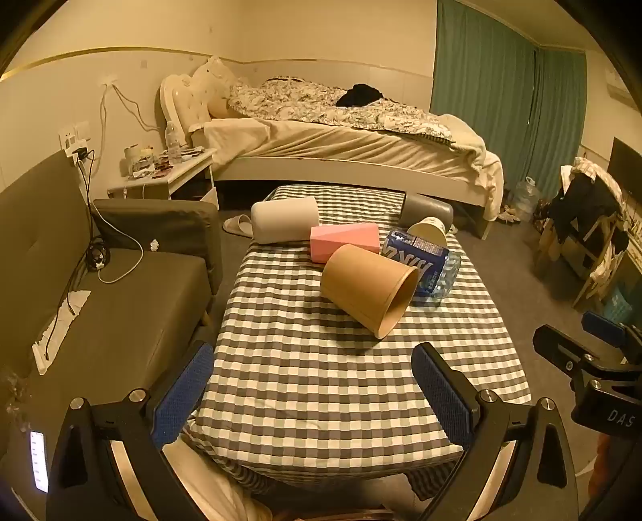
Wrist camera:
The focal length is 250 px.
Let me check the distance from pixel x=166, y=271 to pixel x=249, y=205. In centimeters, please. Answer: 102.7 cm
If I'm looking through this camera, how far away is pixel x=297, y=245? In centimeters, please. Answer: 39.8 cm
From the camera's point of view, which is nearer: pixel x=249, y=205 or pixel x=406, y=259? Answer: pixel x=406, y=259
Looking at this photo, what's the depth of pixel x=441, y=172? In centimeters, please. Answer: 120.3 cm
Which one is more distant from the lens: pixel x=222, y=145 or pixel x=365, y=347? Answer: pixel x=222, y=145
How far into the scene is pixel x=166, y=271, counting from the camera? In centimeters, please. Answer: 63.3 cm
